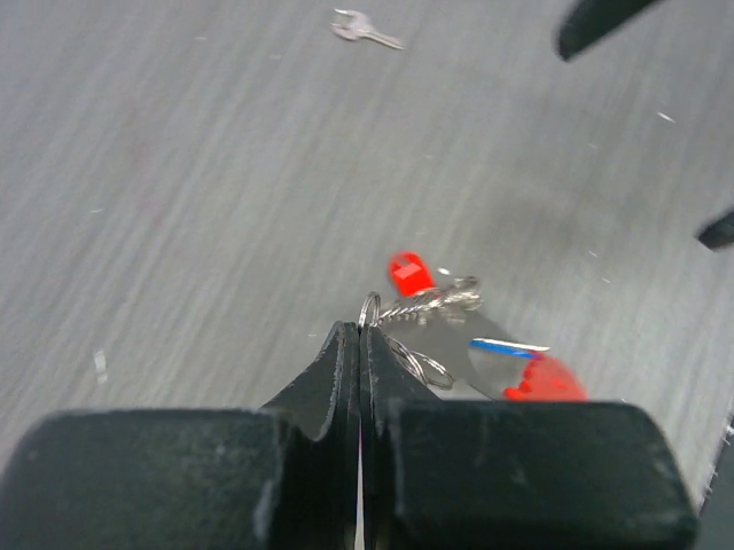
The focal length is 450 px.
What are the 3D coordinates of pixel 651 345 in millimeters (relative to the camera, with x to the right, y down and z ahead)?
(177, 42, 277)

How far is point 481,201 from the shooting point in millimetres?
303

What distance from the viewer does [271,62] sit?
1.100 ft

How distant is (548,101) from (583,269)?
12.1cm

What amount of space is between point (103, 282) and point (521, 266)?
0.937 ft

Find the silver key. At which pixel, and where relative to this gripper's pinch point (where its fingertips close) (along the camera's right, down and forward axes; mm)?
[364, 28], offset (0, -205, 185)

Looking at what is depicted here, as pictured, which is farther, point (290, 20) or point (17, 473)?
point (290, 20)

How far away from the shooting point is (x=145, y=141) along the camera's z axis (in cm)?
33.1

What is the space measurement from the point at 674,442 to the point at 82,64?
0.492 meters

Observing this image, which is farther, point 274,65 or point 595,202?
point 274,65

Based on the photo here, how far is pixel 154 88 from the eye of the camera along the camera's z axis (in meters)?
0.339

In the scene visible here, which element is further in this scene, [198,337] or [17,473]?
[198,337]

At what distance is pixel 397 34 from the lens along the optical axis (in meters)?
0.332

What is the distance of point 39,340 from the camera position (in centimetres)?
30.8

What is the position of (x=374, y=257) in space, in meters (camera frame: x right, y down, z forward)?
(0.004, -0.014, 0.301)

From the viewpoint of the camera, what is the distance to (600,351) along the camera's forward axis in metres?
0.279

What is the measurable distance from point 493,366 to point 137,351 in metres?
0.236

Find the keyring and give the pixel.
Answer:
(430, 303)

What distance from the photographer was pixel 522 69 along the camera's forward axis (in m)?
0.319
